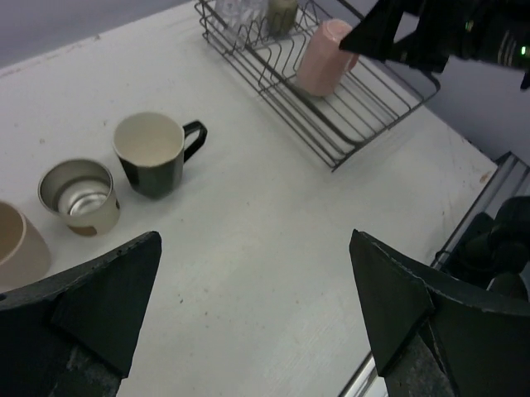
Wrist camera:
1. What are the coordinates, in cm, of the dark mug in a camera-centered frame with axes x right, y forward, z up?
-15.0, 40.2, 7.6
